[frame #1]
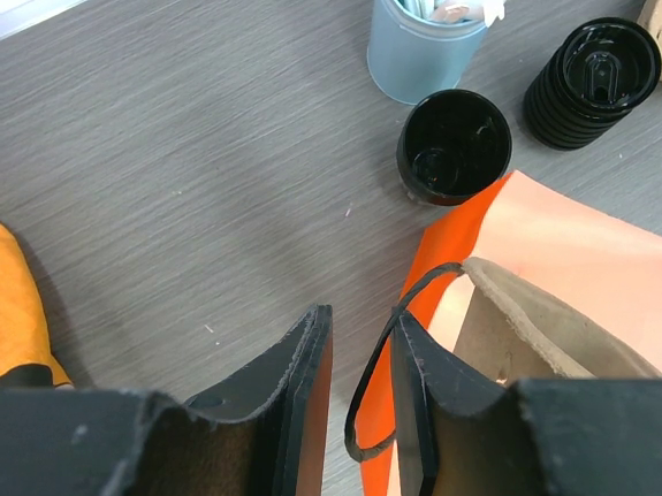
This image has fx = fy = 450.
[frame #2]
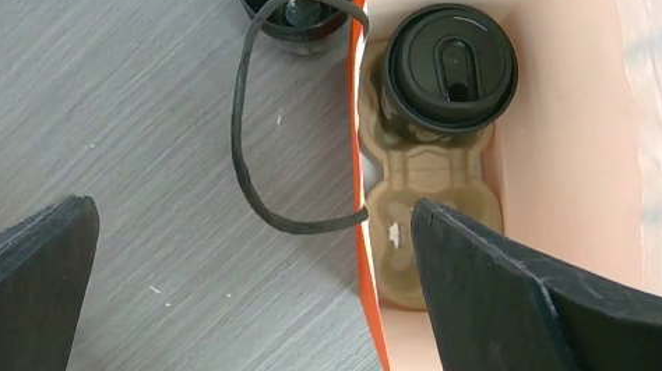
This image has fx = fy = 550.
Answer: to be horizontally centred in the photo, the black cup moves left.
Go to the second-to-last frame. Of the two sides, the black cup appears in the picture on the right.
